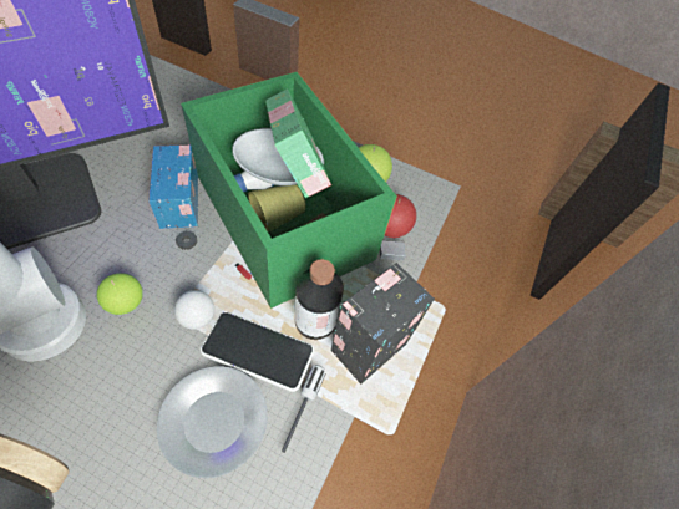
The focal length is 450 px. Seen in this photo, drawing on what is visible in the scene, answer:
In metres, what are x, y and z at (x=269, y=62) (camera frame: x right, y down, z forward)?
(-0.363, -0.996, 2.330)

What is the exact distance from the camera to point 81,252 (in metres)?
0.720

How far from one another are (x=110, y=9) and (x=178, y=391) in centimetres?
51.3

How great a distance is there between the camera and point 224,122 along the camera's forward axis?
0.742 metres

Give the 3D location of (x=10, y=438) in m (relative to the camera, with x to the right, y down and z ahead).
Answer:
(-0.191, 0.107, 0.257)

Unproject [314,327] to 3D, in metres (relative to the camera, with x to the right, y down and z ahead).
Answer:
(-0.036, 0.106, 0.641)

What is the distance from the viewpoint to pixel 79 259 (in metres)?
0.713

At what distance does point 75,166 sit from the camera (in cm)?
80.0

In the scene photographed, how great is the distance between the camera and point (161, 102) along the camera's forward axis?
28.60 inches

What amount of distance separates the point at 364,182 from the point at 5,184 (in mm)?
576

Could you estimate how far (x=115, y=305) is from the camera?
63.1 centimetres

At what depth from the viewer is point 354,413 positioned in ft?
2.058

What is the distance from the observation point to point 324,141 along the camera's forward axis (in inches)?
29.00

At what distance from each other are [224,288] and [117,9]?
0.410 meters

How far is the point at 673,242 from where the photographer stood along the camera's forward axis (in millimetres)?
729
